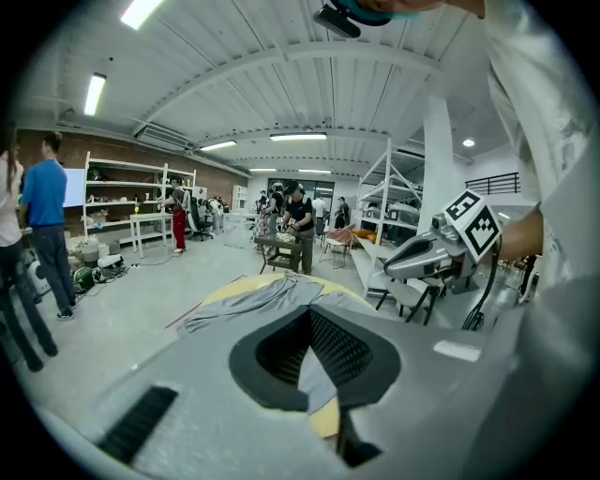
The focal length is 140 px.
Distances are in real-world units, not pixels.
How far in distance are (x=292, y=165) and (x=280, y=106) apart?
9.589ft

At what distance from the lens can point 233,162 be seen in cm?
489.4

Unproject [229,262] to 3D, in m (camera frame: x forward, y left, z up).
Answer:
(2.372, 1.404, -0.516)

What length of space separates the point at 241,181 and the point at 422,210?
20.484ft

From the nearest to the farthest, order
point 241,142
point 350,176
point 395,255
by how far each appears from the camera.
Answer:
point 395,255, point 241,142, point 350,176

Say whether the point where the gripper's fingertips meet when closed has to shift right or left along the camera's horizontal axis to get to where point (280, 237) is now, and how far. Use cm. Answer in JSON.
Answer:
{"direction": "left", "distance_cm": 31.7}

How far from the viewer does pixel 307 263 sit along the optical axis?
2.213m

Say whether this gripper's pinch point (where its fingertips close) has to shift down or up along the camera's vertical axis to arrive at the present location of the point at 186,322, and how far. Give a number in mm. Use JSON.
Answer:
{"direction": "down", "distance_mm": 182}

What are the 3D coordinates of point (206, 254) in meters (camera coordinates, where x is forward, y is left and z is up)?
(2.509, 2.018, -0.419)

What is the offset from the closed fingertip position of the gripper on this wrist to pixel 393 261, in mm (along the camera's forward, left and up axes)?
(117, -150, 4)

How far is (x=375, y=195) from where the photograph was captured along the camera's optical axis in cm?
209.1

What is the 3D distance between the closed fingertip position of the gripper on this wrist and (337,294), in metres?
0.480

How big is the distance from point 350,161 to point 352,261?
10.453 feet

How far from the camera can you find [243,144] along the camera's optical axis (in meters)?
3.585

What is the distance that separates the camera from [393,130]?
2181 millimetres

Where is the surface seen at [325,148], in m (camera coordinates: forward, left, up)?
(3.621, -0.576, 2.440)

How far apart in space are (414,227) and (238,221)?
10.905 feet

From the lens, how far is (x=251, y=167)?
5.099 metres

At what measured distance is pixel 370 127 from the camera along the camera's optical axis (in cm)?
227.1

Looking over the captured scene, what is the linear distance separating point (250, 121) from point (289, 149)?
5.170 feet

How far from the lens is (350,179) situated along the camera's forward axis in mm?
4849

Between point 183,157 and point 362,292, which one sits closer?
point 362,292

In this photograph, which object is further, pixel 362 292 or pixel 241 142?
pixel 241 142

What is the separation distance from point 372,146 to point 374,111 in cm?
133.5

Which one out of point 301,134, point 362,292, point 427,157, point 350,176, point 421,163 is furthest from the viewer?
point 350,176

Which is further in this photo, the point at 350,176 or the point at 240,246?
the point at 350,176

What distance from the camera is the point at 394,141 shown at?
2.307 metres
